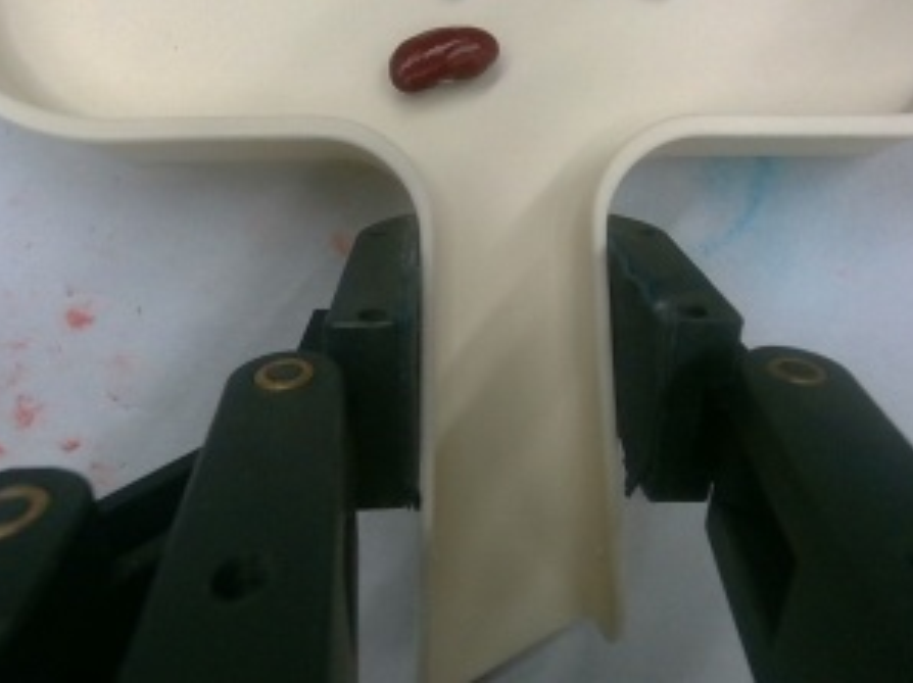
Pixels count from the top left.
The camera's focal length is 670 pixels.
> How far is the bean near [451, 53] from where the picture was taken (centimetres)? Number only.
9.9
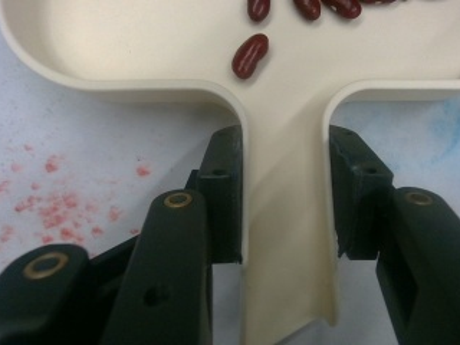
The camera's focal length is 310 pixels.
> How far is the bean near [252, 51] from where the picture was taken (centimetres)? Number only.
9.9
